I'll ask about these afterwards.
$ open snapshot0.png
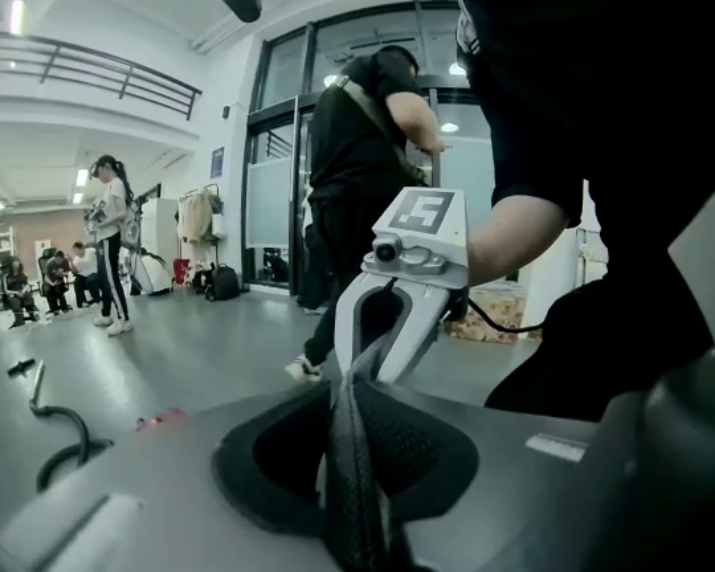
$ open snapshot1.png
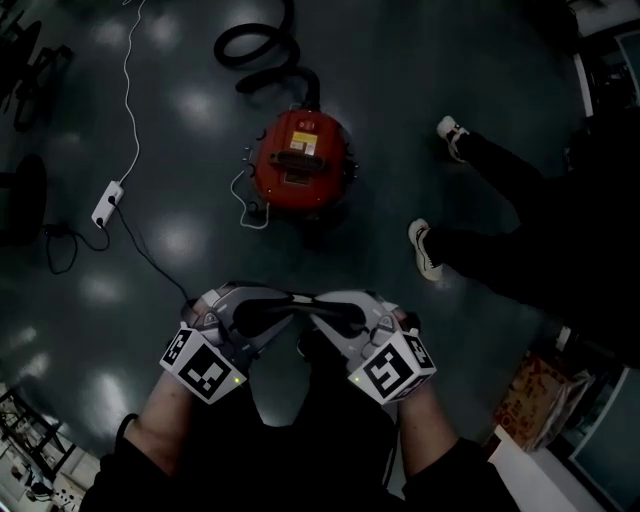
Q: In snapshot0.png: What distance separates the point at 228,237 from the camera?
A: around 2.33 m
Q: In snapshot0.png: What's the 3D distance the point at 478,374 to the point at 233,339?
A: around 1.71 m
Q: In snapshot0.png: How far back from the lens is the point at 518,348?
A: around 1.38 m
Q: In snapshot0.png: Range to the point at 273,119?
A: around 2.12 m
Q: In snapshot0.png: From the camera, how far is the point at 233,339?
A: around 1.32 m
